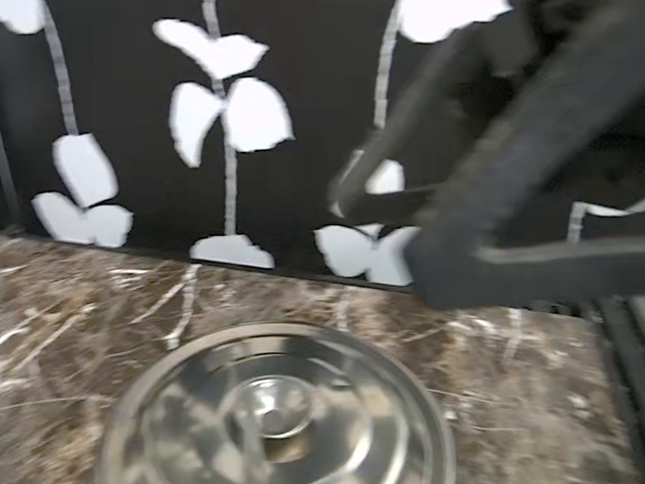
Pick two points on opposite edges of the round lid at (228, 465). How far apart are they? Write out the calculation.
True size ≈ 25.4 cm
Endpoints: (99, 459), (454, 477)
Apparent size = √((454 - 99)² + (477 - 459)²) = 355 px
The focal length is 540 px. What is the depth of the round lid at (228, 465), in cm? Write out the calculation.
Depth = focal length × true size / apparent size = 540 × 25.4 / 355 = 38.6 cm
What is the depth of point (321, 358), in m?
0.467
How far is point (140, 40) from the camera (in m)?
0.602
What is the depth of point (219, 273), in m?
0.608
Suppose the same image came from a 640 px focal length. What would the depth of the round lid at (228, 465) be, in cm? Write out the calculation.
Depth = focal length × true size / apparent size = 640 × 25.4 / 355 = 45.8 cm
